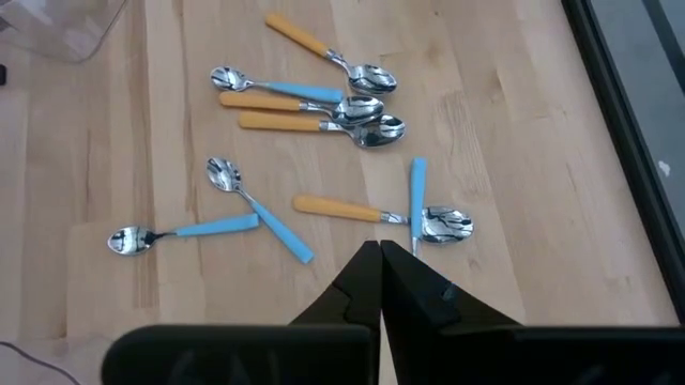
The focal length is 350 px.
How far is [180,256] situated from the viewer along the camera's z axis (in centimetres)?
36.7

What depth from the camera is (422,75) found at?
1.385ft

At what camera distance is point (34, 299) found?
35.4 cm

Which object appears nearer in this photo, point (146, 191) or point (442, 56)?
point (146, 191)

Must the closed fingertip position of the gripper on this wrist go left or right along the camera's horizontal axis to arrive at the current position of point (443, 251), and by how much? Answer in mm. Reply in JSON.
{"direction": "right", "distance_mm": 97}

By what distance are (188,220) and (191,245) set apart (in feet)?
0.089

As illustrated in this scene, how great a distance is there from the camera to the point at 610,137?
408 millimetres

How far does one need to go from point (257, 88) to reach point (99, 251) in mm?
251

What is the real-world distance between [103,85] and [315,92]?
25.7 cm

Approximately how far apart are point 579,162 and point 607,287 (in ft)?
0.465

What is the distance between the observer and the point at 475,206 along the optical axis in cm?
38.5

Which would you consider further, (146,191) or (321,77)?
(321,77)

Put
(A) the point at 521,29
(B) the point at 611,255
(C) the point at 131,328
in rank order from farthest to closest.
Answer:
(A) the point at 521,29
(B) the point at 611,255
(C) the point at 131,328

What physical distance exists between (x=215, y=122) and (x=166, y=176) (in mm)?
83

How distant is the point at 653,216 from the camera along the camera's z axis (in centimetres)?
37.3

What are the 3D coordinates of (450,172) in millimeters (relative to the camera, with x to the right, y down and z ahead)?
(121, -26, 394)

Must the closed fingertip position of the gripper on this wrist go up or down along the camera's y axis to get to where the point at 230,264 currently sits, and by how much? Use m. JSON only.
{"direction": "down", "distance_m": 0.055}

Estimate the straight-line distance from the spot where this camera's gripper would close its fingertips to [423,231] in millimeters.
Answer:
268

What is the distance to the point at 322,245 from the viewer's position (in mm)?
372

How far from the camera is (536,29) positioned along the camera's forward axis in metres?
0.441

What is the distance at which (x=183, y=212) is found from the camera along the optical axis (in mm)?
378

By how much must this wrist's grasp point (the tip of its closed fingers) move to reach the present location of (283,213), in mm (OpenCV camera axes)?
(-77, 1, 271)

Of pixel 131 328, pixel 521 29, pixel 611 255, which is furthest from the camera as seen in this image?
pixel 521 29

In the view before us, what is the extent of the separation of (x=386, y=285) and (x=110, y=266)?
1.255 feet

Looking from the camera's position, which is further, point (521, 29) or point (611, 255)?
point (521, 29)

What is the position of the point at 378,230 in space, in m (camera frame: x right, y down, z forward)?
(0.038, 0.038, 0.377)

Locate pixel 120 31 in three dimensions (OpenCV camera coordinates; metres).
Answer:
(-0.281, -0.206, 0.430)
